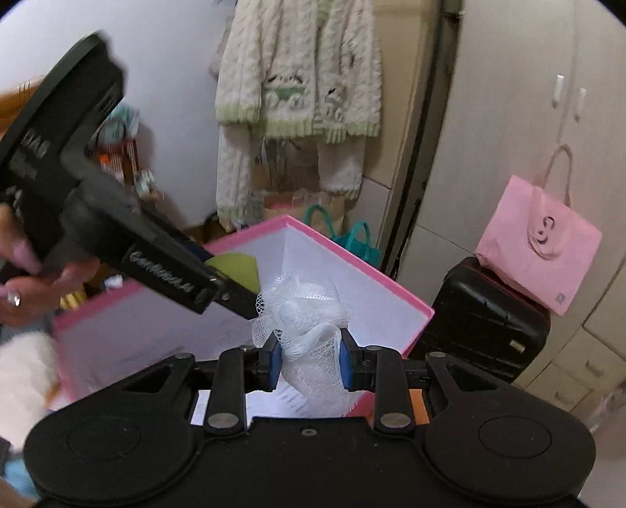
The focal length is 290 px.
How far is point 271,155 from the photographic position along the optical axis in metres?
1.380

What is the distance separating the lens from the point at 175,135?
1.178m

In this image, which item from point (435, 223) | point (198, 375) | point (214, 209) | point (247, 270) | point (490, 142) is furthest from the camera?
point (214, 209)

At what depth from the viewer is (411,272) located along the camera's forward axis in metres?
1.043

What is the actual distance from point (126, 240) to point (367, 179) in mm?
1147

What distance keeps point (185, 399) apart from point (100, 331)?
22.6cm

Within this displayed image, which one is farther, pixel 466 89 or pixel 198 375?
pixel 466 89

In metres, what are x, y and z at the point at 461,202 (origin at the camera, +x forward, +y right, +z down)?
(0.799, 0.476, -0.212)

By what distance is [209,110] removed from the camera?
121.1cm

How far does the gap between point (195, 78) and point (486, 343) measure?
1.535m

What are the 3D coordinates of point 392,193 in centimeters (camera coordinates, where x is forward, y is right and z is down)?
(109.8, 33.3, -30.6)

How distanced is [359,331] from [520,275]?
0.573 metres

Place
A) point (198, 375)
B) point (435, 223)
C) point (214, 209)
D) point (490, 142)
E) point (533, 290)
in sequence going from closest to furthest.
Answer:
point (198, 375), point (533, 290), point (490, 142), point (435, 223), point (214, 209)

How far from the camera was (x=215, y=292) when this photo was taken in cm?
14.1

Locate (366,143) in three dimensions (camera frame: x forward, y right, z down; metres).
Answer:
(1.079, 0.232, -0.511)

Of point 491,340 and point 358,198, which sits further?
point 358,198

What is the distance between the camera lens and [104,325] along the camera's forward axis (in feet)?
0.741

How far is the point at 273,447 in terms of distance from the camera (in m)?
0.050

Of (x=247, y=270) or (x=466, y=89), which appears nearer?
(x=247, y=270)

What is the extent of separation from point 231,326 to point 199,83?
4.181ft

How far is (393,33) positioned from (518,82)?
49.6 cm

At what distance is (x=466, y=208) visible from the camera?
0.798 metres

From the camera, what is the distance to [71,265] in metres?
0.126
